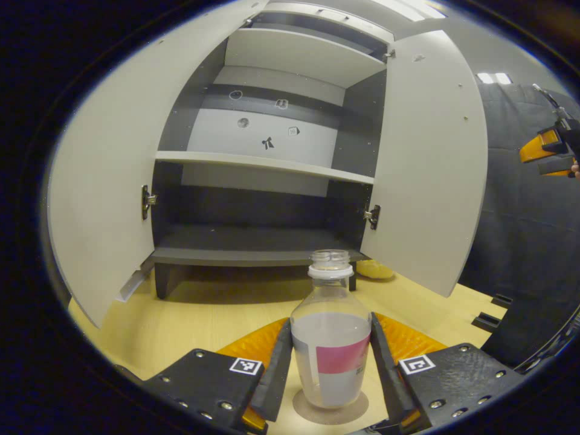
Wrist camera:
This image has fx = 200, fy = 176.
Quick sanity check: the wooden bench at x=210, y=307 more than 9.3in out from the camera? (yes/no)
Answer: yes
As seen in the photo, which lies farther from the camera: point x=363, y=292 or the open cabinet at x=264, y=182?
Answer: the open cabinet at x=264, y=182
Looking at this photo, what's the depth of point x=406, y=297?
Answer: about 16.9in
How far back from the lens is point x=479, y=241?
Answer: about 28.0in
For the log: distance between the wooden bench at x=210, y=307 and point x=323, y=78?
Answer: about 35.1in
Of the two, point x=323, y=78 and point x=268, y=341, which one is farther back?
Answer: point x=323, y=78
